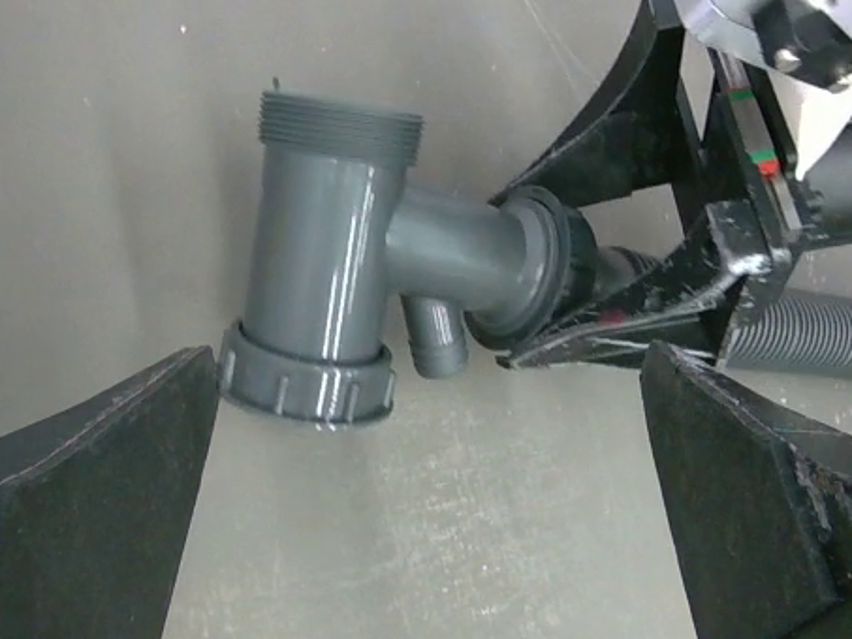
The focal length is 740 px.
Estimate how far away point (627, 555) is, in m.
0.361
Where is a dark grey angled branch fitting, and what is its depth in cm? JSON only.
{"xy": [347, 239], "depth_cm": 24.2}
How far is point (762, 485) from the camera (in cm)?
9.4
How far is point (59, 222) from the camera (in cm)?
30.3
